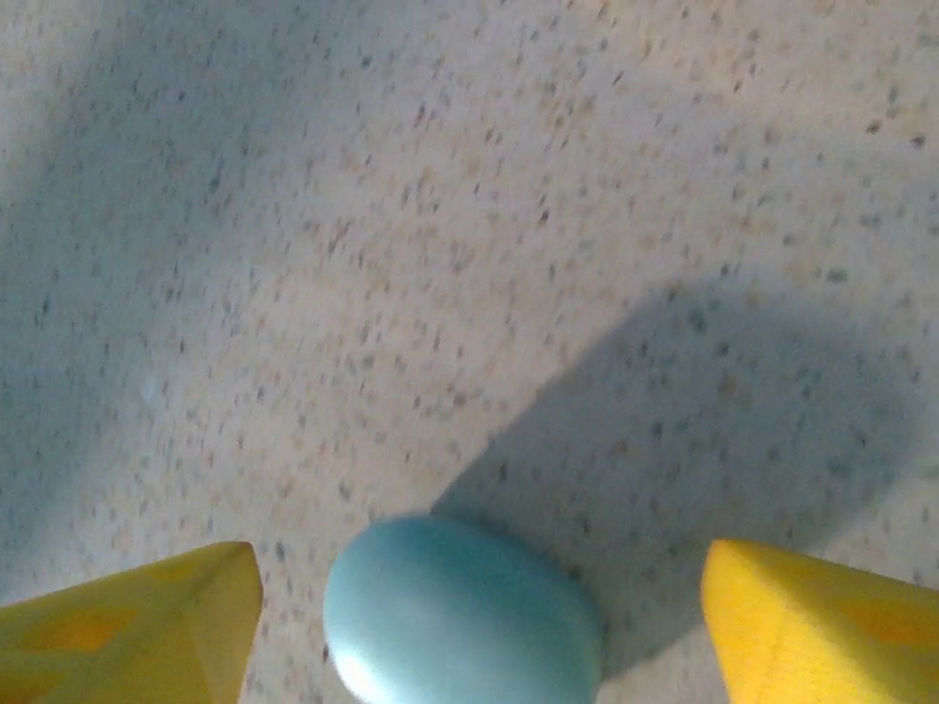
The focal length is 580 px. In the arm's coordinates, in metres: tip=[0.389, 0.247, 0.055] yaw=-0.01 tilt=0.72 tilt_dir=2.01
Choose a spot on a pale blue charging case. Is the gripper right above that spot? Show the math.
Pale blue charging case: pixel (462, 618)
Going straight down, the gripper lands at: (545, 538)
Error right in the image: about -0.011 m
Error up in the image: about -0.012 m
Image right, in the arm's axes = (cos(yaw), sin(yaw)) = (cos(-0.01), sin(-0.01)) = (1.000, -0.010)
Image up, in the arm's axes = (-sin(yaw), cos(yaw)) = (0.010, 1.000)
Move = error right * image right + error up * image up = -0.011 * (1.000, -0.010) + (-0.012) * (0.010, 1.000) = (-0.011, -0.012) m
New position = tip + move = (0.389, 0.247) + (-0.011, -0.012) = (0.378, 0.235) m
Distance to move = sqrt((-0.011)^2 + (-0.012)^2) = 0.016 m
Lined up (within 0.02 m)? 0.016 < 0.02, so yes
